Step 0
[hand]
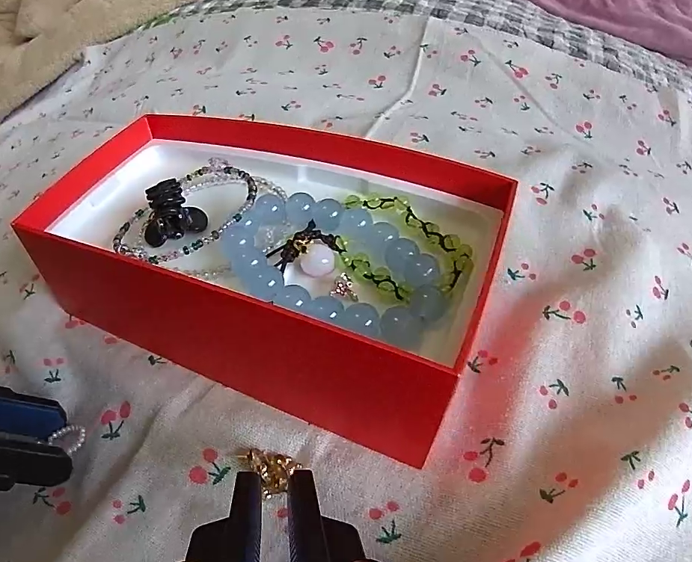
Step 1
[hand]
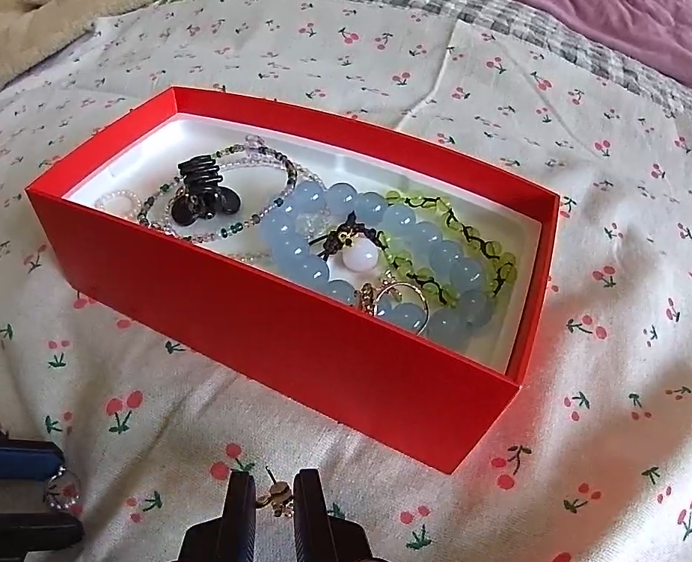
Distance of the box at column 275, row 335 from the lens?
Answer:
approximately 13.1 centimetres
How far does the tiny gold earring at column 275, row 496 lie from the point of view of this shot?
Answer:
approximately 13.1 centimetres
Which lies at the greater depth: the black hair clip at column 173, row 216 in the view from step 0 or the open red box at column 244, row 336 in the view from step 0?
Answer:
the black hair clip
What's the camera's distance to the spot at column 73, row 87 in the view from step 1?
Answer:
approximately 32.7 centimetres
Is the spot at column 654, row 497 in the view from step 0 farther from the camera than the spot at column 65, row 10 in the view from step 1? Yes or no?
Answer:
no
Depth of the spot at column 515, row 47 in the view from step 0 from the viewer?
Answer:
approximately 31.7 centimetres
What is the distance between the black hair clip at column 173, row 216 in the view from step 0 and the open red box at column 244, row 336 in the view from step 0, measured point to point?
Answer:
approximately 6.2 centimetres
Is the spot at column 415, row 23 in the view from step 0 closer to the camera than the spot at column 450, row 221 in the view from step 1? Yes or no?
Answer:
no
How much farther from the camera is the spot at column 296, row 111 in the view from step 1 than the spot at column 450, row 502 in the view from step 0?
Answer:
5.4 centimetres
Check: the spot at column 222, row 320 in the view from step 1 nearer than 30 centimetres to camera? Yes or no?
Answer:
yes
